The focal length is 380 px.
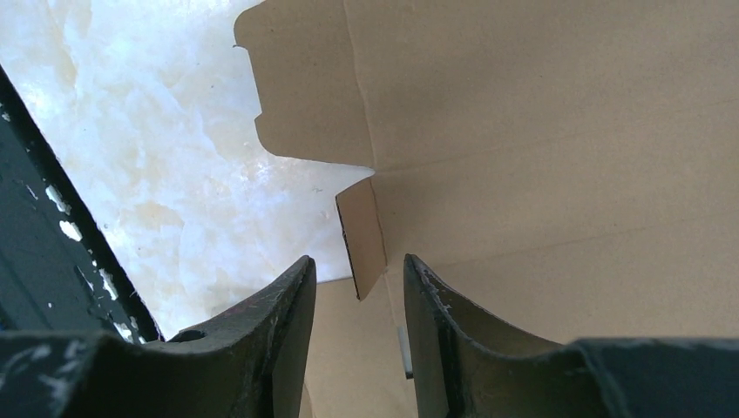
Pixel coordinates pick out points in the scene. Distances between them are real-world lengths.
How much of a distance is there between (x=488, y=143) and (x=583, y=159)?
4.6 centimetres

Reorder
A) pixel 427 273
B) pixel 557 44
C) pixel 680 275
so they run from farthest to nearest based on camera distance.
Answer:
pixel 680 275 → pixel 557 44 → pixel 427 273

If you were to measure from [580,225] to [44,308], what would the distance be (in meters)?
0.27

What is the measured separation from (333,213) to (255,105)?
2.41 inches

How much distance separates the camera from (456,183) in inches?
7.02

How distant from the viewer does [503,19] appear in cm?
16.4

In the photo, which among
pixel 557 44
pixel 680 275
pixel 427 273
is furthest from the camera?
pixel 680 275

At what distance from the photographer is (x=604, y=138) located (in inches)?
6.85

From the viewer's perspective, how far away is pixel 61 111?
0.17 metres

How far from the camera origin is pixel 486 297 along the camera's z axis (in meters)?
0.19

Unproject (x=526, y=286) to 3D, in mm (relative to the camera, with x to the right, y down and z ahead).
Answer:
(79, 38, 189)

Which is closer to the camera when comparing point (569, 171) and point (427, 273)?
point (427, 273)

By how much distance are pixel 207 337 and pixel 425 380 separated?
5.2 cm

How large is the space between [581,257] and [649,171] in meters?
0.05

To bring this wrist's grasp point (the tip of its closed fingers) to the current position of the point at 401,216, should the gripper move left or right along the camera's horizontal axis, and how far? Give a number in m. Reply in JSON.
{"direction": "right", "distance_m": 0.019}

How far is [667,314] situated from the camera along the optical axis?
19.2cm

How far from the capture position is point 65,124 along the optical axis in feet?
0.57

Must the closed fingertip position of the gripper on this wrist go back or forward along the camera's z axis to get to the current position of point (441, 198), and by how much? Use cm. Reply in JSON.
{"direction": "forward", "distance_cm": 3.1}

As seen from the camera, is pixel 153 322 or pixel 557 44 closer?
pixel 557 44

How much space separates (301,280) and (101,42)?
148 mm

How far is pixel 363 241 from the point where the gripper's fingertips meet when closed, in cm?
1.5

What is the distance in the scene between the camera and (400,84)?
169 millimetres

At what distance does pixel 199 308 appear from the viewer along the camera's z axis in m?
0.19

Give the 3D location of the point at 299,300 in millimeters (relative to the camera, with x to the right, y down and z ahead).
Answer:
(-19, 24, 104)

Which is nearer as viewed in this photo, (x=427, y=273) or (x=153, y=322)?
(x=427, y=273)

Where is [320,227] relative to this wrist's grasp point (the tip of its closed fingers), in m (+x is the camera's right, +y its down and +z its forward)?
(-0.020, -0.013, 0.034)

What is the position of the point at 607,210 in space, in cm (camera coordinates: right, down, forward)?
(11.5, -0.1, 18.1)
